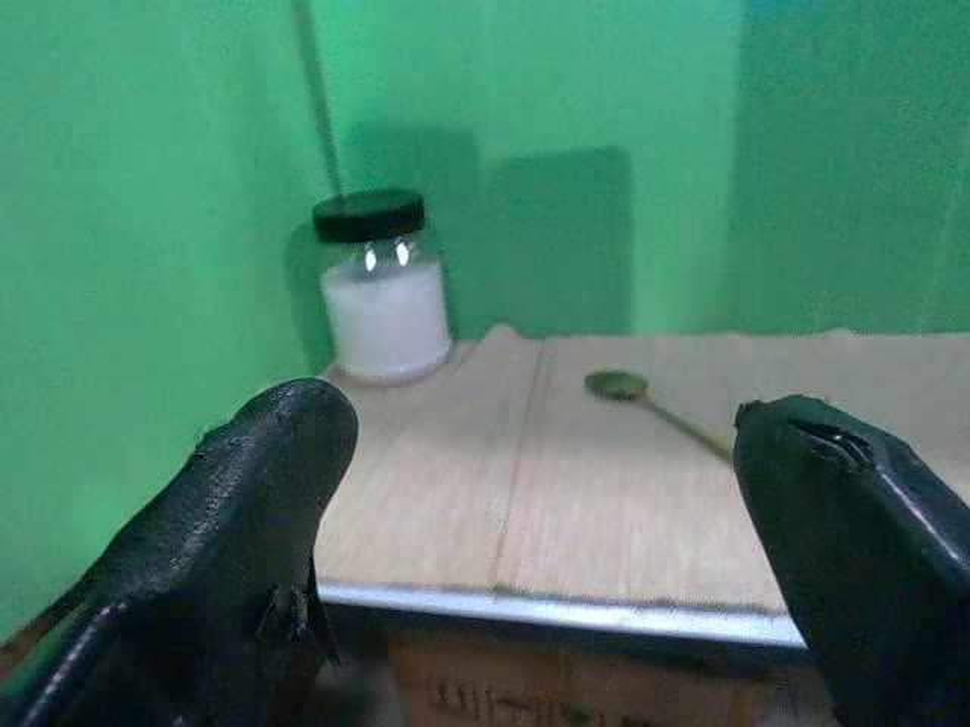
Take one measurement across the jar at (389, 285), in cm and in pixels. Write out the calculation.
Real span ≈ 10.2 cm
Edge pixels: (323, 295), (440, 279)
Apparent span = sqrt((440 - 323)^2 + (295 - 279)^2) = 118 px
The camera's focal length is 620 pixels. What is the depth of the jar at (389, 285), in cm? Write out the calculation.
Distance from the camera = focal length * real span / apparent span = 620 * 10.2 / 118 = 53.6 cm
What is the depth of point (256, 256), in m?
0.493
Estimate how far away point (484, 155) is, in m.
0.542
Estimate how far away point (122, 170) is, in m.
0.379
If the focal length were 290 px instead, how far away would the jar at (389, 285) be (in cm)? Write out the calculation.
Distance from the camera = focal length * real span / apparent span = 290 * 10.2 / 118 = 25.1 cm
